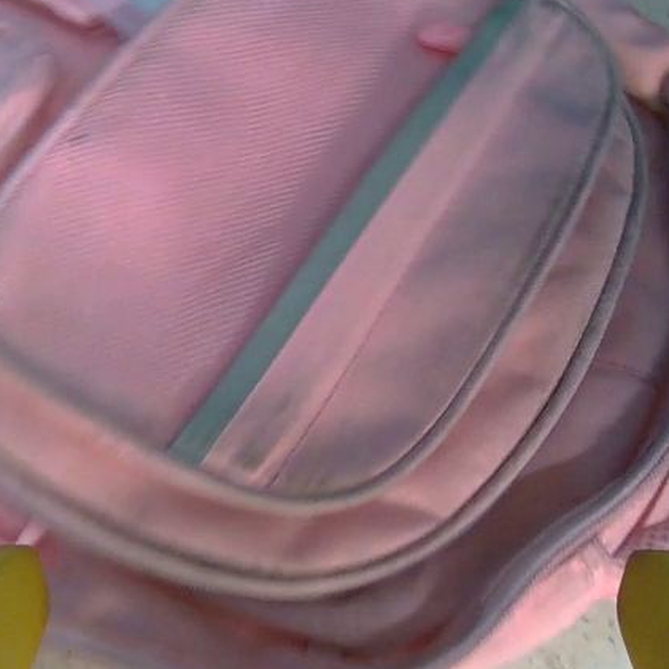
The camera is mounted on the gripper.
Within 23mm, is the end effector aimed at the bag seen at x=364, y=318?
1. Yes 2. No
1
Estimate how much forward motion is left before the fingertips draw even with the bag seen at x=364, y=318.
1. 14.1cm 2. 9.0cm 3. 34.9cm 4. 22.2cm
2
